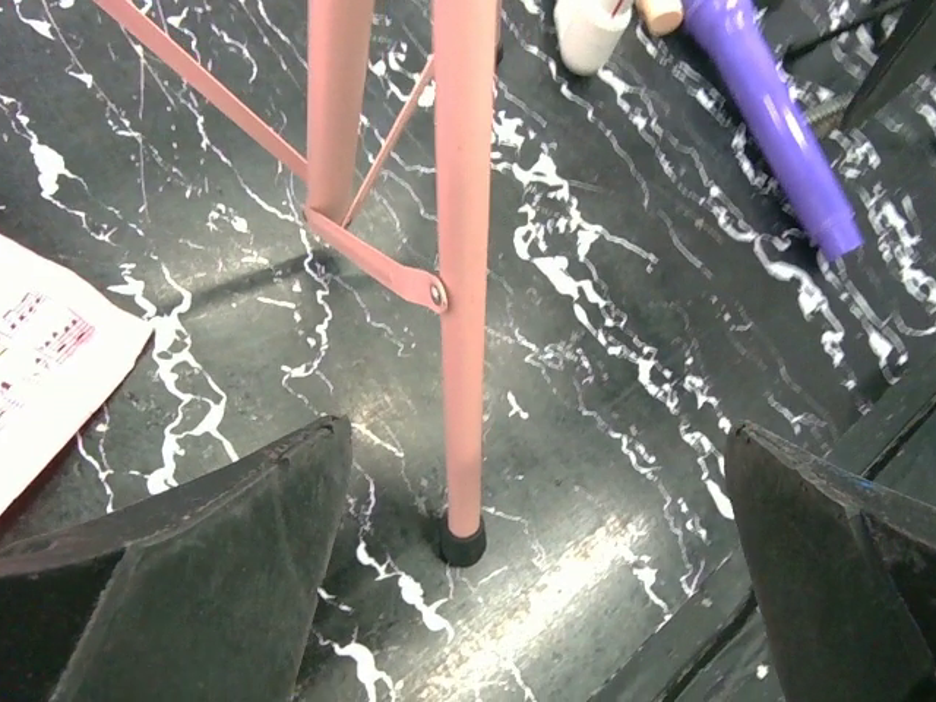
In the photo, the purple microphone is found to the right of the gripper.
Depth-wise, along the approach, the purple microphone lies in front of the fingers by 31 centimetres.
